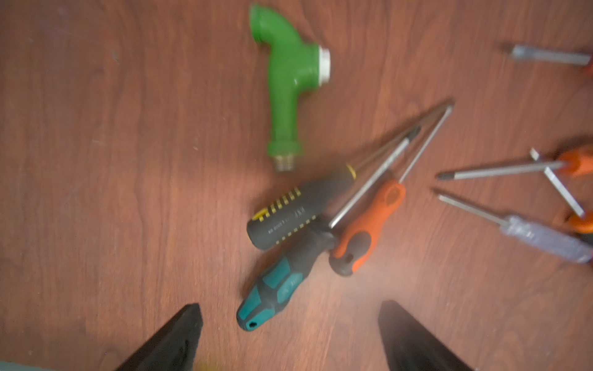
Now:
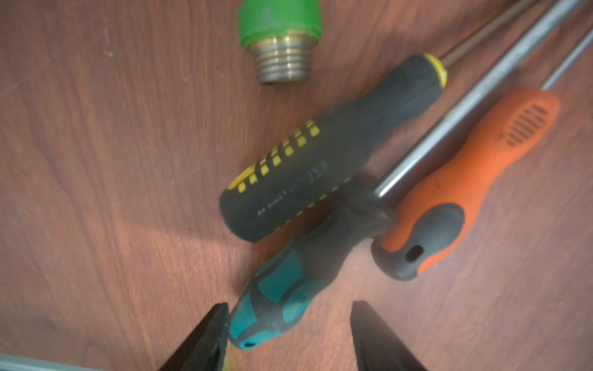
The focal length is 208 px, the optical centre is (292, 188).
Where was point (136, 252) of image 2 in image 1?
[176, 263]
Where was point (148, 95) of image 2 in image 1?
[211, 168]
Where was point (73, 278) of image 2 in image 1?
[121, 284]
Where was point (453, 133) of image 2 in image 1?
[367, 197]
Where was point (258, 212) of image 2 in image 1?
[268, 231]
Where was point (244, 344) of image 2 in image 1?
[249, 324]
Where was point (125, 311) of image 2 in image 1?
[152, 314]
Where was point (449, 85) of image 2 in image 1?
[362, 175]
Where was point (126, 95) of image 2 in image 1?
[199, 167]
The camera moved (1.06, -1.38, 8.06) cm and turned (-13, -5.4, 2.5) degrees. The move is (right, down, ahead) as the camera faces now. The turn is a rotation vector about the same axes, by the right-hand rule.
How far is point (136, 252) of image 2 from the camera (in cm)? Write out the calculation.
In image 1: (176, 263)
Lens distortion: small
Corrected for the turn = (176, 263) rotated by (13, 5.4, -2.5) degrees = (208, 215)
Shift in x = 208 - 136 = 72 px
Pixels from centre = 208 - 292 = -84 px
Depth = (focal length × move right - pixels from centre × move ahead) / shift = (208 × 1.06 - (-84) × 8.06) / 72 = (220.48 - (-677.04)) / 72 = 897.52 / 72 = 12.5 cm
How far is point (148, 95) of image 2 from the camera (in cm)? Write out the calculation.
In image 1: (211, 168)
Lens distortion: small
Corrected for the turn = (211, 168) rotated by (13, 5.4, -2.5) degrees = (228, 123)
Shift in x = 228 - 148 = 80 px
Pixels from centre = 228 - 292 = -64 px
Depth = (focal length × move right - pixels from centre × move ahead) / shift = (208 × 1.06 - (-64) × 8.06) / 80 = (220.48 - (-515.84)) / 80 = 736.32 / 80 = 9.2 cm
